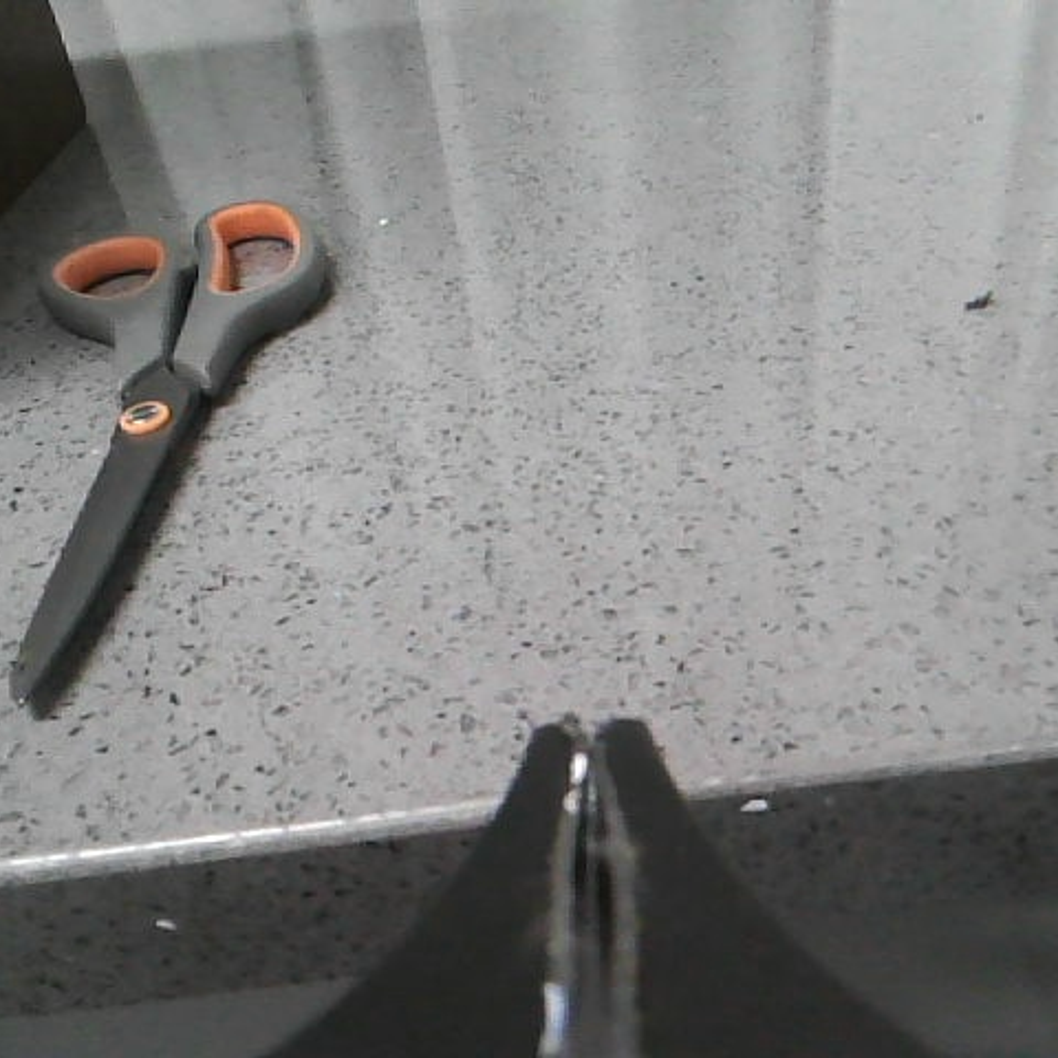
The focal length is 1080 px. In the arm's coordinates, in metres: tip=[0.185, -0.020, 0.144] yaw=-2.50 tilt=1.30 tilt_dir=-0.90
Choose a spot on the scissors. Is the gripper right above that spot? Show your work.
Scissors: pixel (170, 364)
Spot straight below the gripper: (629, 986)
Error right in the picture: about -0.105 m
Error up in the picture: about 0.162 m
Picture right, in the arm's axes = (cos(yaw), sin(yaw)) = (cos(-2.50), sin(-2.50)) = (-0.801, -0.598)
Picture up, in the arm's axes = (-sin(yaw), cos(yaw)) = (0.598, -0.801)
Move = error right * picture right + error up * picture up = -0.105 * (-0.801, -0.598) + 0.162 * (0.598, -0.801) = (0.181, -0.067) m
Goal = tip + move = (0.185, -0.020) + (0.181, -0.067) = (0.366, -0.087) m
Length of the move = sqrt(0.181^2 + (-0.067)^2) = 0.193 m
Lined up (within 0.02 m)? 0.193 >= 0.02, so no
